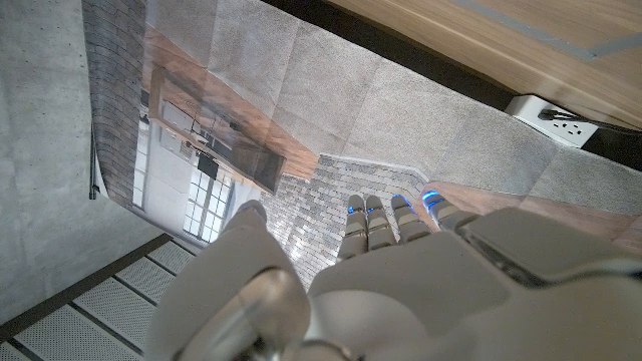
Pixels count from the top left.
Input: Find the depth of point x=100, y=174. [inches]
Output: 34.4
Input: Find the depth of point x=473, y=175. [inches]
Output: 21.3
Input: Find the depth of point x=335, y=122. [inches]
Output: 22.9
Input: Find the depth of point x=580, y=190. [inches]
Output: 20.1
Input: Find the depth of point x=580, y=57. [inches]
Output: 11.3
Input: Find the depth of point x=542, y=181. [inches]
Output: 20.6
